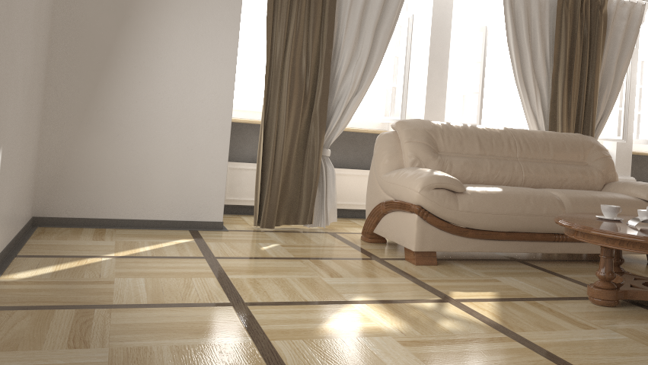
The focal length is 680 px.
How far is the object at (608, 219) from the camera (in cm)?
374.2
